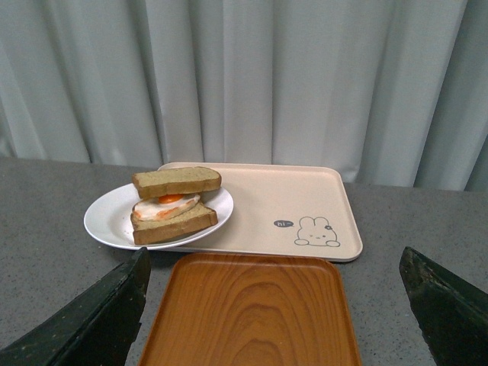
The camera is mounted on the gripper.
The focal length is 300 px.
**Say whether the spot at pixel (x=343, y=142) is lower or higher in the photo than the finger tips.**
higher

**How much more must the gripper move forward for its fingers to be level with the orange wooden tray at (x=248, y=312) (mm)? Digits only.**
161

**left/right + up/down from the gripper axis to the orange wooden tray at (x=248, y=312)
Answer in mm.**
4 left / 241 down

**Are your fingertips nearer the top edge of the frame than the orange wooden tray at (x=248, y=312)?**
yes

